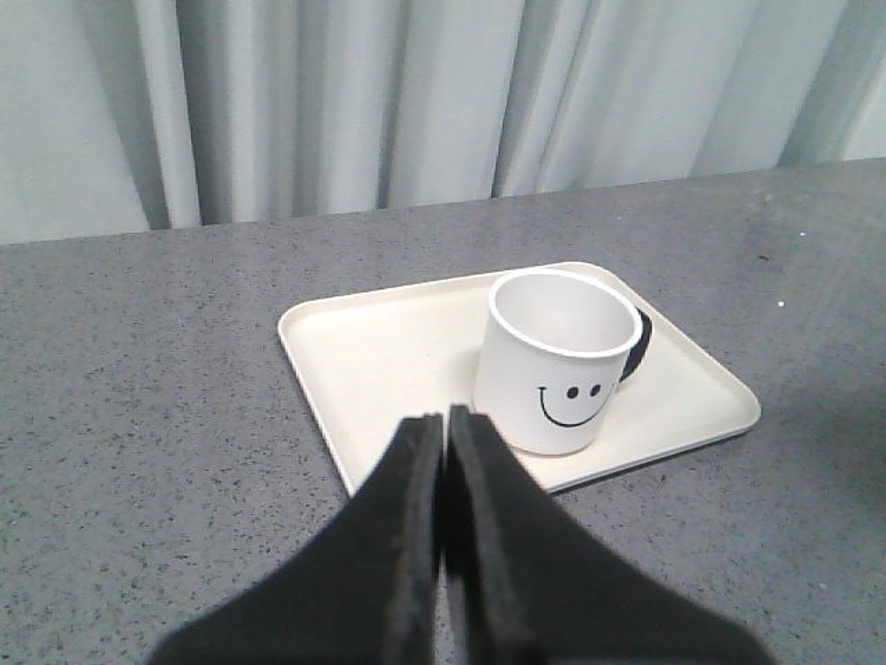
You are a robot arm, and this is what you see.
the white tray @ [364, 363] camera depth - 472 millimeters
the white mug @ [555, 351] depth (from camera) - 370 millimeters
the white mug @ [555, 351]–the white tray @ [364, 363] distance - 156 millimeters
